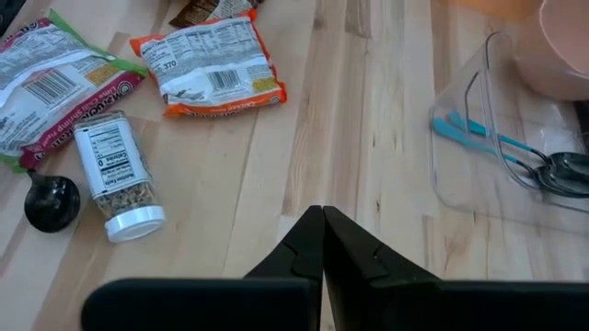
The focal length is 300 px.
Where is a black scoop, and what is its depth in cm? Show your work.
Location: (51, 201)
Edges: (25, 200), (79, 206)
Size in pixels = sqrt((79 - 25)^2 + (206 - 200)^2) = 54 px
True size ≈ 4.7 cm
Distance = focal length * true size / size in pixels = 300 * 4.7 / 54 = 26.1 cm
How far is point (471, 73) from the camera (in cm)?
42.3
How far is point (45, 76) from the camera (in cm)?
25.7
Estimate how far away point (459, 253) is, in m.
0.32
